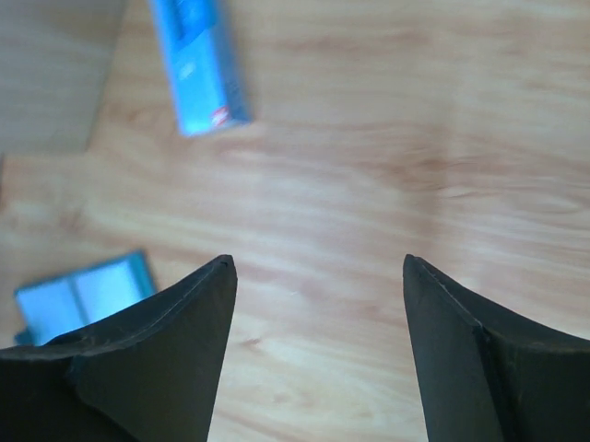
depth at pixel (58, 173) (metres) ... 0.37
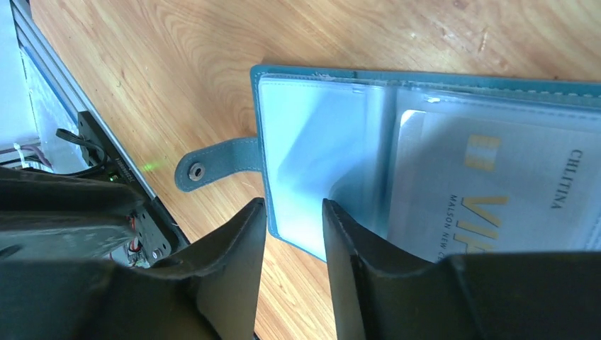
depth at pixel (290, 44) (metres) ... 0.14
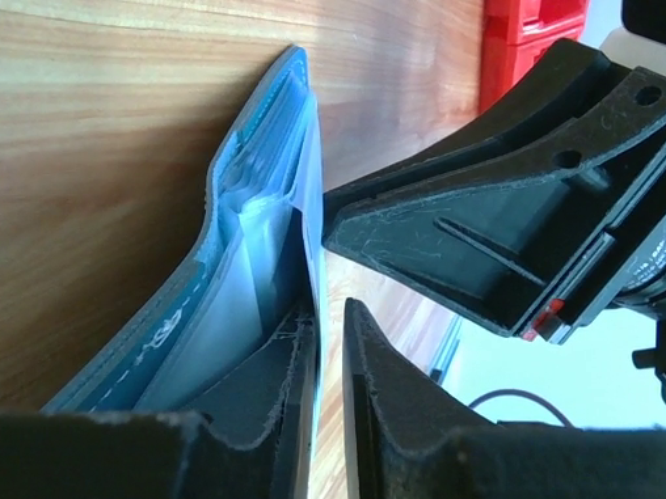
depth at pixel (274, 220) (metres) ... 0.12
